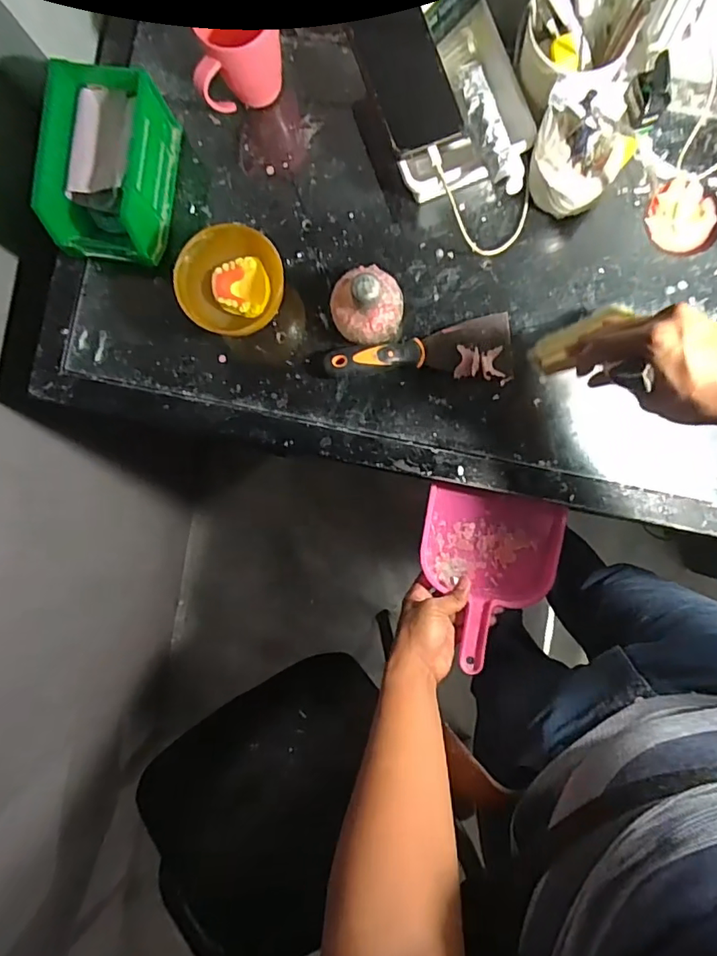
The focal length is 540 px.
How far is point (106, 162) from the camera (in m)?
0.529
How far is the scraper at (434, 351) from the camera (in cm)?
59.2
